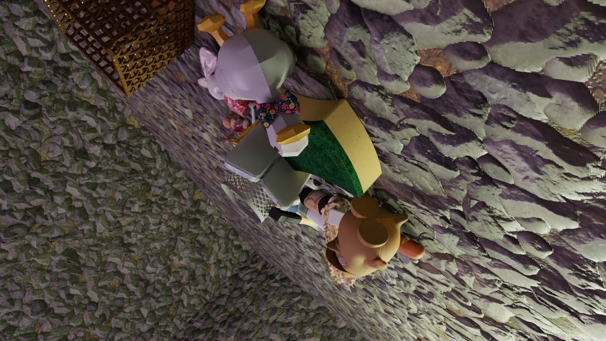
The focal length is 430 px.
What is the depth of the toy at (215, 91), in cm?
103.3
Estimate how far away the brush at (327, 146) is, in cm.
89.1
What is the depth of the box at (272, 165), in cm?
101.5
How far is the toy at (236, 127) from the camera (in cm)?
126.2
